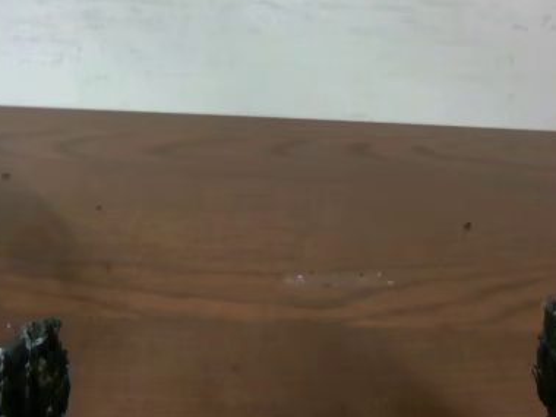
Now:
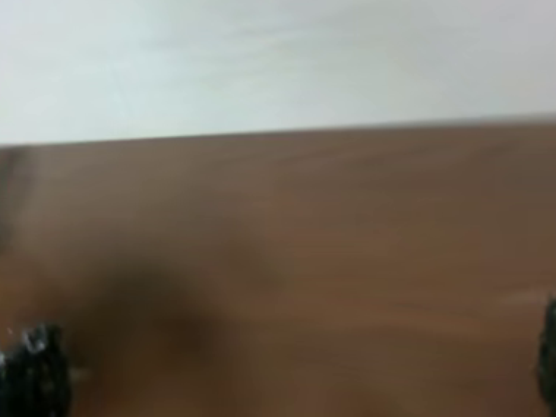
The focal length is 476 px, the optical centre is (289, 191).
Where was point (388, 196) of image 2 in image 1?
[171, 189]
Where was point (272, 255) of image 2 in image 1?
[35, 248]
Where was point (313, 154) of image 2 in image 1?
[97, 141]
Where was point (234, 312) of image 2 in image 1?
out of view
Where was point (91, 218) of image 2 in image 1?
out of view
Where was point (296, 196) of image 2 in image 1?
[71, 185]
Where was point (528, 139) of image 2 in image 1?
[306, 143]
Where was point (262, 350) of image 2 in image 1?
hidden
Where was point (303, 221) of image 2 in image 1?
[76, 211]
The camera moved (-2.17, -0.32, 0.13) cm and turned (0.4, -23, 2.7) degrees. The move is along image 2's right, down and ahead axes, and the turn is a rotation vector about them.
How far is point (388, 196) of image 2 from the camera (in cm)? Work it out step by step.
Same point in image 1: (171, 189)
Lens distortion: small
Without the rotation = (171, 189) rotated by (-0.4, 23, -2.7) degrees = (365, 193)
Parallax in x = 365 - 388 = -23 px
Pixels from centre = 365 - 289 = 76 px
Depth = (focal length * move right - pixels from centre * move ahead) / parallax = (476 * (-2.17) - 76 * 0.13) / (-23) = (-1032.92 - 9.88) / (-23) = -1042.8 / (-23) = 45.3 cm
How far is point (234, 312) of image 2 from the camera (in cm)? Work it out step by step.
Same point in image 1: out of view, so can't triangulate
Estimated depth ~ 36.6 cm
